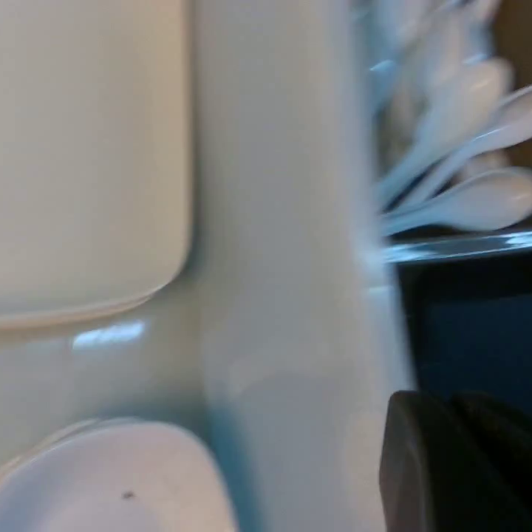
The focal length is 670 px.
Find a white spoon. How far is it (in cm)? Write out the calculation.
Position in the image: (490, 202)
Opposite edges: (456, 186), (473, 230)
Apparent size = sqrt((473 - 456)^2 + (230 - 186)^2) = 47 px
Real size ≈ 3.0 cm
Distance from the camera = focal length * real size / apparent size = 670 * 3.0 / 47 = 42.8 cm
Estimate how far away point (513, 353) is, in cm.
48.0
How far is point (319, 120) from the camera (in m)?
0.307
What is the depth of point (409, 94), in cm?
40.9
